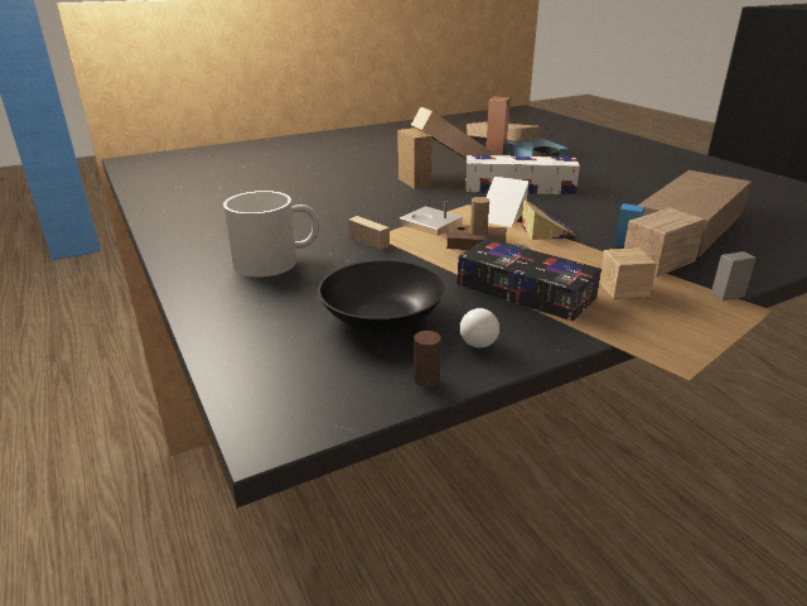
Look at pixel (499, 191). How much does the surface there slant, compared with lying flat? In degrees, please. 32
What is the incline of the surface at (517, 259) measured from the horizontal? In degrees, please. 0
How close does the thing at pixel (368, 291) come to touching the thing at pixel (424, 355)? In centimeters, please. 5.1
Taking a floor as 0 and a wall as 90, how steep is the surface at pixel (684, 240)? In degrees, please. 90
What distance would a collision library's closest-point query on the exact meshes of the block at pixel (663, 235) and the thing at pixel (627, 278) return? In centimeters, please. 3.1
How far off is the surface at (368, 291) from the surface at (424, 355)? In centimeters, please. 20.0
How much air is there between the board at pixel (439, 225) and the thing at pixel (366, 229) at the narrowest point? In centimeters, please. 7.2
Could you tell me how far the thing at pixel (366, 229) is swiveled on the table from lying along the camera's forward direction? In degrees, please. 46
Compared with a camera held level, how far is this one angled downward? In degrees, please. 29
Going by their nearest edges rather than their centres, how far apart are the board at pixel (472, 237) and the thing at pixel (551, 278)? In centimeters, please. 4.8
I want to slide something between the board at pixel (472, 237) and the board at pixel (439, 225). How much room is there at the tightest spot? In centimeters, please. 1.3
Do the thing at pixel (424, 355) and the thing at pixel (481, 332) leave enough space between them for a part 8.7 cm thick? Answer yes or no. no
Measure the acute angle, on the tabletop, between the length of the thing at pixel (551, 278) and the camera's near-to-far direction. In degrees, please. 53
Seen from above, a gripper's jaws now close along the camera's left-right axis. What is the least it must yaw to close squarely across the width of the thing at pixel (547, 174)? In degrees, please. 84
